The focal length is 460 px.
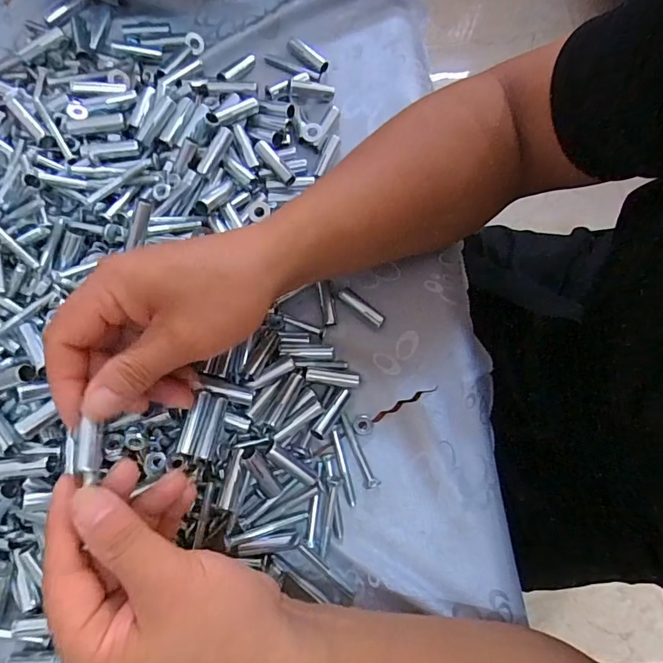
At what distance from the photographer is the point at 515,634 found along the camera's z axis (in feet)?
0.910

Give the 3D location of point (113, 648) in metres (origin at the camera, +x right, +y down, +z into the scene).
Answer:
(-0.091, 0.132, 0.191)

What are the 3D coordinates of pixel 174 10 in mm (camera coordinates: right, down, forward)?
(-138, -282, 402)

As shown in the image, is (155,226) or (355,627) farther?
(155,226)

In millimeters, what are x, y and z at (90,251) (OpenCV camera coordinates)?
(-172, -57, 327)

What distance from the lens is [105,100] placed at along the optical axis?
34.5 centimetres

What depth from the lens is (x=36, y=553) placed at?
0.970 ft

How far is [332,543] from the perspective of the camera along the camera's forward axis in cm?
31.0

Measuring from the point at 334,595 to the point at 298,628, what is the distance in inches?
3.29

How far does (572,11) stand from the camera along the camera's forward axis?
127.7 cm

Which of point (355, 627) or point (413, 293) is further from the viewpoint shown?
point (413, 293)

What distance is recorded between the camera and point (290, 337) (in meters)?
0.334

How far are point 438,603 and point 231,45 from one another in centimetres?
45.3

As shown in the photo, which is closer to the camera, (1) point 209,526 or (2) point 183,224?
(1) point 209,526

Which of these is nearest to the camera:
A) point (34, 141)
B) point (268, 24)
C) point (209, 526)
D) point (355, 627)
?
point (355, 627)

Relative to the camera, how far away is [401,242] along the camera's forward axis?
0.304m

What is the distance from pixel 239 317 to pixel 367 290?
13.8 cm

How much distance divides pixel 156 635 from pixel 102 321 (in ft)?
0.474

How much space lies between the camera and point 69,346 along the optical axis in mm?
227

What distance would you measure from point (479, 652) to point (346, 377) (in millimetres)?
177

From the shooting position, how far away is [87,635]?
195mm

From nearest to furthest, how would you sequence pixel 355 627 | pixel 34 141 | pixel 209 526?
1. pixel 355 627
2. pixel 209 526
3. pixel 34 141
